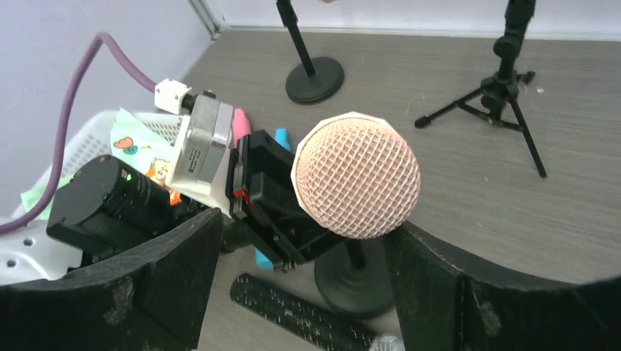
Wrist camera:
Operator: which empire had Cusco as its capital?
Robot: The Inca Empire
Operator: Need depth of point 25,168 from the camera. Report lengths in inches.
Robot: 23.9
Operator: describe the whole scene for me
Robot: A grey tabletop is seen past two dark gripper fingers, with a pale mesh-covered round object close to the camera. Black stands with round bases and a small black tripod stand on the table, and a black stick-shaped object lies near the bottom. On the left are black and white robot parts with a purple cable, in front of a white basket holding a few items.
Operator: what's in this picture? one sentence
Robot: A robot gripper's view of a grey table with a round pale mesh object, black stands, a small tripod and a white basket.
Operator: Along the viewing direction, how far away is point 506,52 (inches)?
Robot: 12.1
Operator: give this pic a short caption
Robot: Gripper by a mesh-covered ball and black stands
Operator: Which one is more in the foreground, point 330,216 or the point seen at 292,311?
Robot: point 330,216
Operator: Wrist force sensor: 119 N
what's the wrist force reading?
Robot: The wrist force sensor reads 119 N.
